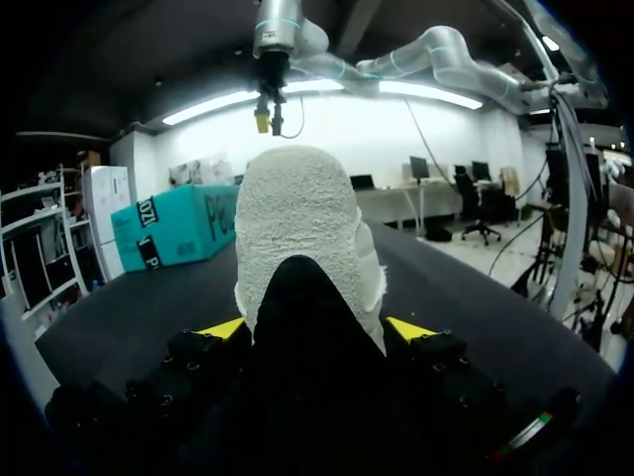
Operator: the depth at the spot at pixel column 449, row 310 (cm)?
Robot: 14.2 centimetres
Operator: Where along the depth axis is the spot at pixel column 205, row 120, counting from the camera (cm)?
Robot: 272.4 centimetres
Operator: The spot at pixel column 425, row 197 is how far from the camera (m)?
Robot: 3.414 metres
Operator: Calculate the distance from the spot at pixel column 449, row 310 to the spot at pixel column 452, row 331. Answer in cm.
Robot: 2.8 centimetres
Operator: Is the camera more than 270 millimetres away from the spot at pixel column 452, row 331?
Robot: no
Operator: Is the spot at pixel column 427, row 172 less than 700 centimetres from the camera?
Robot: yes
